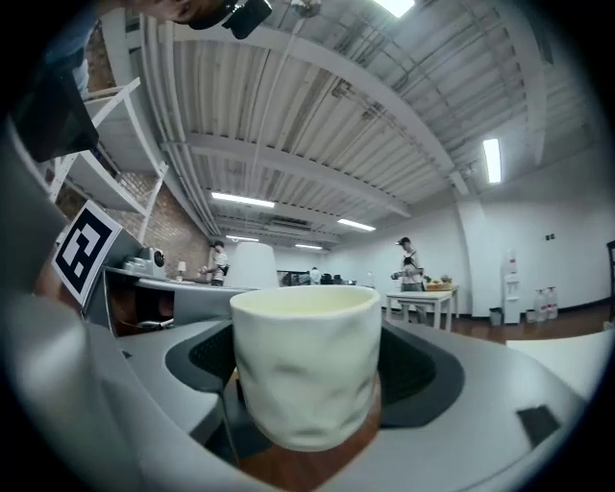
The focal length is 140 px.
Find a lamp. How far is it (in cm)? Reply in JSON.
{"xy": [253, 261], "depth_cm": 46.2}
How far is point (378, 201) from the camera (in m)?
2.795
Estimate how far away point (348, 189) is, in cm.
250.6
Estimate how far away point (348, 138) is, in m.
1.729
